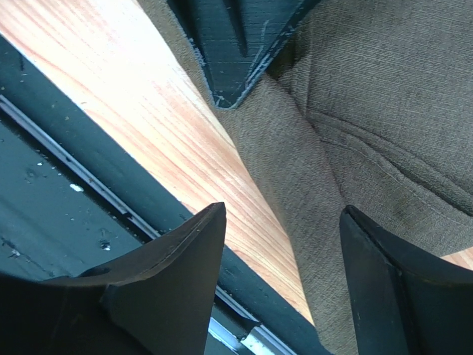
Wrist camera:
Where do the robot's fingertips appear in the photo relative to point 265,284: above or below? above
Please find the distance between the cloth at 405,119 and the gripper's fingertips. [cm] 10.5
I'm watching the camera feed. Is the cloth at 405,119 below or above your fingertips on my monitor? above
